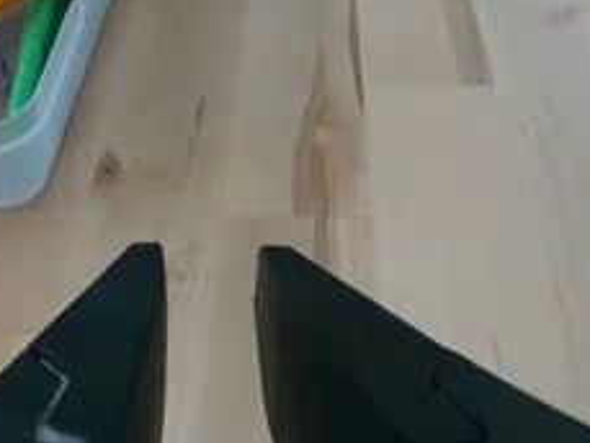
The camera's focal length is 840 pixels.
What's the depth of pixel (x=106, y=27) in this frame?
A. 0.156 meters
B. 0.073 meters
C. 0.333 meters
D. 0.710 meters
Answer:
C.
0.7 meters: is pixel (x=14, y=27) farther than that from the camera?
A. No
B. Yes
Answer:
A.
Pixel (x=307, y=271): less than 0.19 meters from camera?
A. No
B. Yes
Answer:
B.
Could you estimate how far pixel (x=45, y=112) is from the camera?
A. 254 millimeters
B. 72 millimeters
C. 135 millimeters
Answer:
A.
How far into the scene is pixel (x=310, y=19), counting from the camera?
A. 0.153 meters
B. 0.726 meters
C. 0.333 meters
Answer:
C.
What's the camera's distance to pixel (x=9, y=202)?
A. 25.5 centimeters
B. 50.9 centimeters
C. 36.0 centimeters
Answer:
A.
